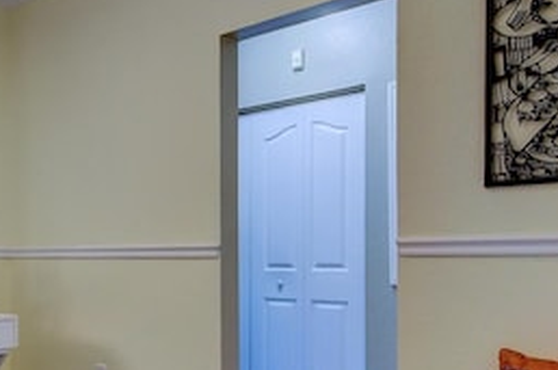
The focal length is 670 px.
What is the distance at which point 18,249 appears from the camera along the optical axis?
3.70 meters

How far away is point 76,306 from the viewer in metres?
3.40

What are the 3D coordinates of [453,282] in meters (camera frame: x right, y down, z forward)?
(0.55, 0.33, 2.38)

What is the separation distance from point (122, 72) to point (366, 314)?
6.23 ft

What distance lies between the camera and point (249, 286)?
447 centimetres

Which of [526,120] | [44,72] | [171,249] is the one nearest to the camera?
[526,120]

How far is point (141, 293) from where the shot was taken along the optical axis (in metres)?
3.16

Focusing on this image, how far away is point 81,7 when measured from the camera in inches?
139

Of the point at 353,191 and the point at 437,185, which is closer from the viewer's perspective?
the point at 437,185

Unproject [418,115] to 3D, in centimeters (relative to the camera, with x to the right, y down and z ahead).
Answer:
(45, -23, 249)

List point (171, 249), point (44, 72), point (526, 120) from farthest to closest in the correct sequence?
point (44, 72) → point (171, 249) → point (526, 120)

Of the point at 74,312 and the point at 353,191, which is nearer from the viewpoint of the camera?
the point at 74,312

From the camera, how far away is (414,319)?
8.01 ft

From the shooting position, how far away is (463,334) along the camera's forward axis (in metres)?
2.34

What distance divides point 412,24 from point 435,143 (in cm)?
42

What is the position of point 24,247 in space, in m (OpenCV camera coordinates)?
(-1.47, 0.36, 3.69)

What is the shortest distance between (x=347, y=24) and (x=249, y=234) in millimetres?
1409

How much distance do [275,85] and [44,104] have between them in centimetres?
146

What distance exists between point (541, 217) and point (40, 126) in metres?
2.59

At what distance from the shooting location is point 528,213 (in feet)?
7.44

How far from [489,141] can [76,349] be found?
2220mm

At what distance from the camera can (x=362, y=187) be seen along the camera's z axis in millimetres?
4017

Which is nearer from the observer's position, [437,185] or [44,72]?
[437,185]
